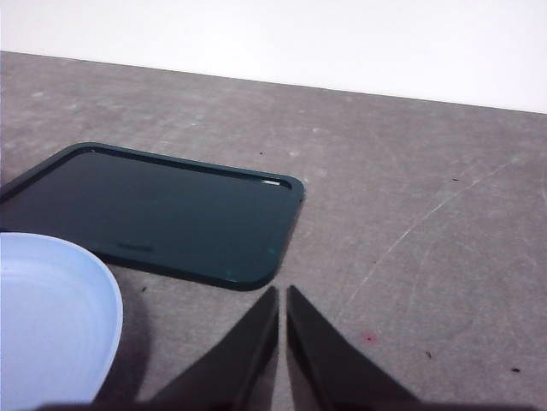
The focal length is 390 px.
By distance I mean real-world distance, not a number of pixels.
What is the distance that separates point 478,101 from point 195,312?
62.9 centimetres

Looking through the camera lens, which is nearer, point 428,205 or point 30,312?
point 30,312

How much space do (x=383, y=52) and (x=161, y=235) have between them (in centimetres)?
52.4

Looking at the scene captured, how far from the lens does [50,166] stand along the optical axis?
39.5cm

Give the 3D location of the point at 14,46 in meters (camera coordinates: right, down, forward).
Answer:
(-0.539, -0.319, 0.781)

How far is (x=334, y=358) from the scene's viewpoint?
79 millimetres

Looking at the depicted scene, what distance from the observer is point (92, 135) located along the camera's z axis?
481 millimetres

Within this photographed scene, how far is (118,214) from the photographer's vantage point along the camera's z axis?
1.122ft

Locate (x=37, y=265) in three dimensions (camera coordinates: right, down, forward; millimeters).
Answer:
(-176, 44, 280)

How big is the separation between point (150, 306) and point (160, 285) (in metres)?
0.020

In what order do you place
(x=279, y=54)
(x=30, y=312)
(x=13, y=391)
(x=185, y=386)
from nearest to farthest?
(x=185, y=386) → (x=13, y=391) → (x=30, y=312) → (x=279, y=54)

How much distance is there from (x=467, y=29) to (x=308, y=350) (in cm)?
68.9

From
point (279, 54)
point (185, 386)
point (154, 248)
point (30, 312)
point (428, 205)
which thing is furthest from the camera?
point (279, 54)

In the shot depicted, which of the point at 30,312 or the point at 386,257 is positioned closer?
the point at 30,312

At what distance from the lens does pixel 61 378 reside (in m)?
0.219

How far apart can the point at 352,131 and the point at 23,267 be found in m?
0.421

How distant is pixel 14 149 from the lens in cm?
43.8

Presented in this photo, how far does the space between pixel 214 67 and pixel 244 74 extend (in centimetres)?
6.0

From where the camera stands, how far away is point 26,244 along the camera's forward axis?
0.912ft

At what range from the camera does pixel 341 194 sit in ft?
1.318

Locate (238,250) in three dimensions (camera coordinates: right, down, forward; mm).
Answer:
(-35, 37, 311)

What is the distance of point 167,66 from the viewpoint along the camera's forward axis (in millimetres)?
747

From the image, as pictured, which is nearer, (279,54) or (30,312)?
(30,312)
